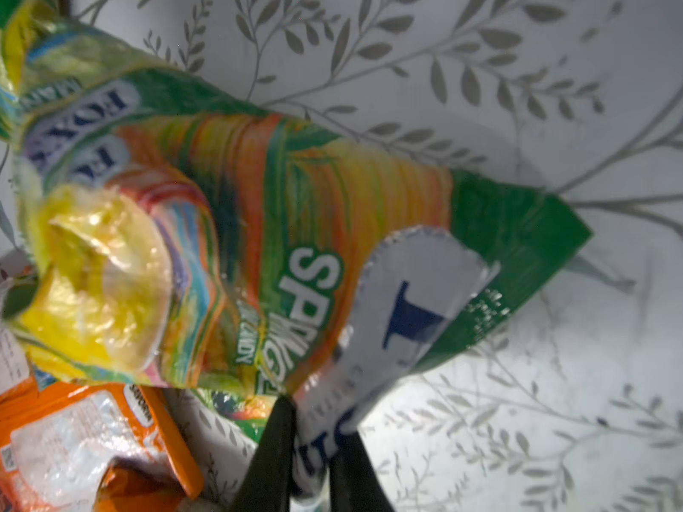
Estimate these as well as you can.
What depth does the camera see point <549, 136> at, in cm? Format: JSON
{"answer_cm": 9}
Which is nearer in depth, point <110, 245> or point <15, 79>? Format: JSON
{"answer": "point <110, 245>"}
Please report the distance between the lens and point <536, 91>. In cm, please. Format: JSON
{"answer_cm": 8}
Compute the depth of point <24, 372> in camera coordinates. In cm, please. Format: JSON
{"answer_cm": 13}
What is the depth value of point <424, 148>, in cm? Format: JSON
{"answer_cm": 9}
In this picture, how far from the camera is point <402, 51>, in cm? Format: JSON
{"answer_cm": 9}
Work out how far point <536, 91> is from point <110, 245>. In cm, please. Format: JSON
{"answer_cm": 12}
